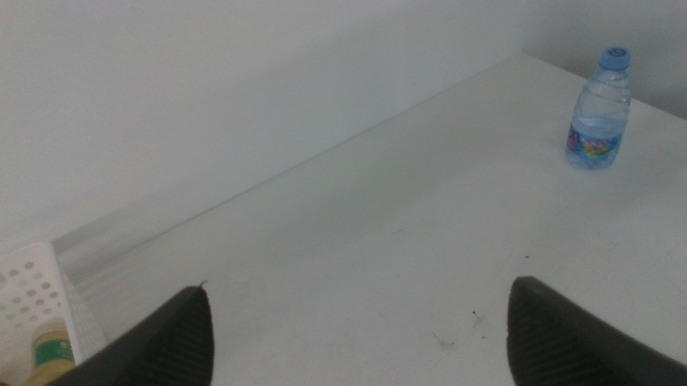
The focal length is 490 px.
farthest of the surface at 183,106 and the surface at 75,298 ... The surface at 183,106.
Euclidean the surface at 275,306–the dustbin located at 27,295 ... 26.1 cm.
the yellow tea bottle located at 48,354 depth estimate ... 50.5 cm.
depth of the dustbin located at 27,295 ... 51.4 cm.
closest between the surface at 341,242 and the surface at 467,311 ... The surface at 467,311.
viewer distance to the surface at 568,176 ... 64.2 cm.
